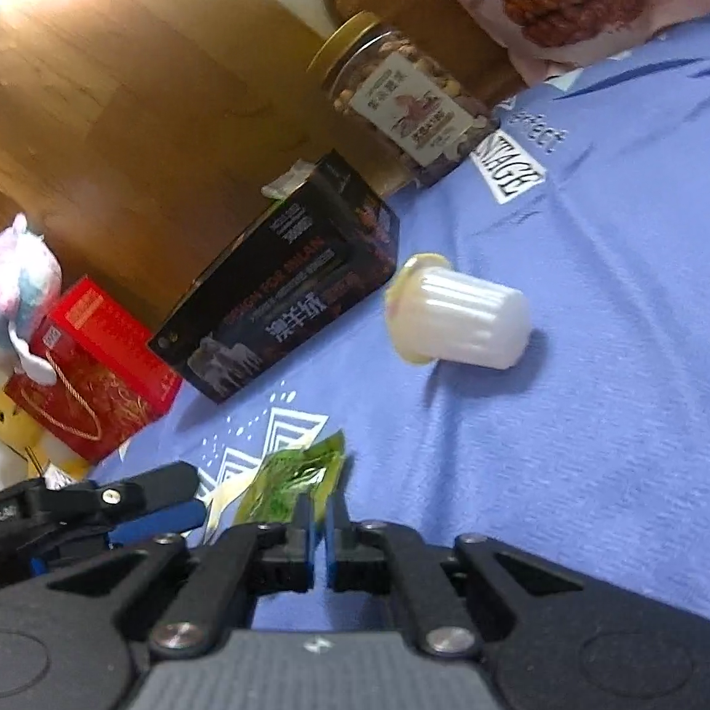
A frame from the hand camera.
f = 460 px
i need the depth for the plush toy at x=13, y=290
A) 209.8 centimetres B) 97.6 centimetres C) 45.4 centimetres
C)
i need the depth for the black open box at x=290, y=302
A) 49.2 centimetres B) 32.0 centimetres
B)
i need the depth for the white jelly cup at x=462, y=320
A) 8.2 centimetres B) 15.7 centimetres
B)
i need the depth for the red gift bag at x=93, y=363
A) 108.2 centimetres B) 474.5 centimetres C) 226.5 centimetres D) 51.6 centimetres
D)
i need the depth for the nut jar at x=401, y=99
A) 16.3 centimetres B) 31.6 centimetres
B)
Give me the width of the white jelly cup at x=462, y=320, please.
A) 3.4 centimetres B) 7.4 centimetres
A)
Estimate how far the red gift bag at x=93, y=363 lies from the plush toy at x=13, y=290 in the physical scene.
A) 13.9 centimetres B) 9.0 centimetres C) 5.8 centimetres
A)
